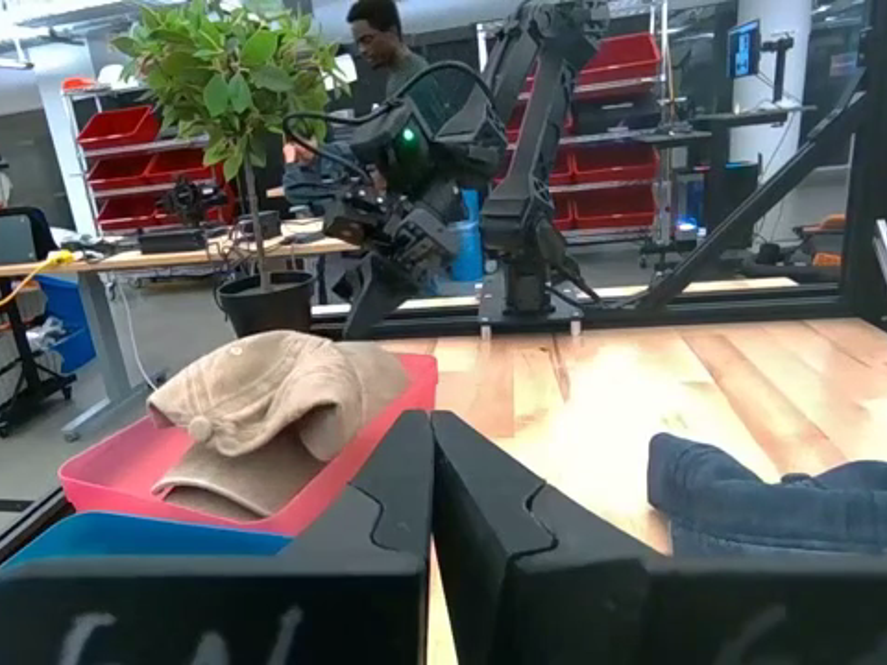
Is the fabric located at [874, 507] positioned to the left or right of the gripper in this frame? right
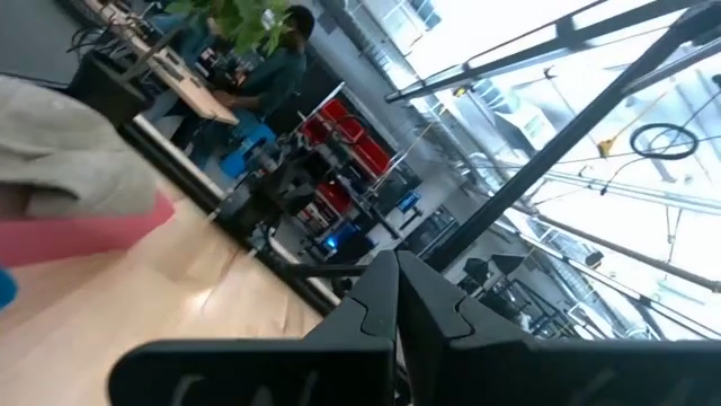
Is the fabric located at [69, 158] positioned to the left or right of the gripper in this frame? left
